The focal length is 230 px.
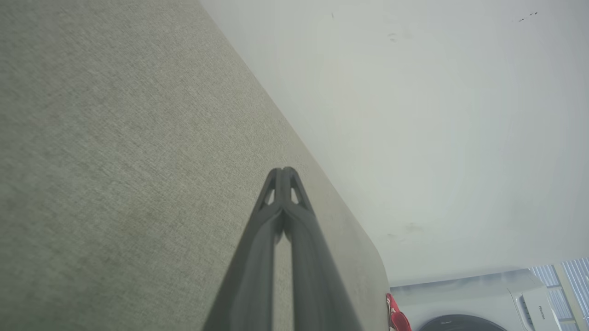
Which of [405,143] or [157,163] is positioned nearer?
[157,163]

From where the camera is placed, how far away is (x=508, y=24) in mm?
464

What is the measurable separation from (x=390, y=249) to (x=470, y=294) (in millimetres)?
437

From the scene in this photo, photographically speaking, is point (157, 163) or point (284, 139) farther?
point (284, 139)

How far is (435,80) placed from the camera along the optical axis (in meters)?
0.551

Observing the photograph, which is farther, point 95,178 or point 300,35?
point 300,35

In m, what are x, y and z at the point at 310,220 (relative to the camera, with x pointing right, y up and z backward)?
(0.006, -0.022, -0.076)

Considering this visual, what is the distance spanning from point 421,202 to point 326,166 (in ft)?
1.252

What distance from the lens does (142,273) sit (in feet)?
0.463

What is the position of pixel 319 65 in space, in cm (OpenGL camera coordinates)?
(6.5, 22.8, -55.7)

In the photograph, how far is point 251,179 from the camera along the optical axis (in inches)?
10.41

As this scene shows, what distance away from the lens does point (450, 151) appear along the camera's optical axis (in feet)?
2.200

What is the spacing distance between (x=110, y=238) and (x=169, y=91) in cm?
13.6

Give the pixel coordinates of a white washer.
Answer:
(483, 299)

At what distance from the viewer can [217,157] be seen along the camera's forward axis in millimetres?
231

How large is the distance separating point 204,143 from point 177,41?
4.95 inches

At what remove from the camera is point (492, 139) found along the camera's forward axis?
63.1 cm

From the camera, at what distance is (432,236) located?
921 mm
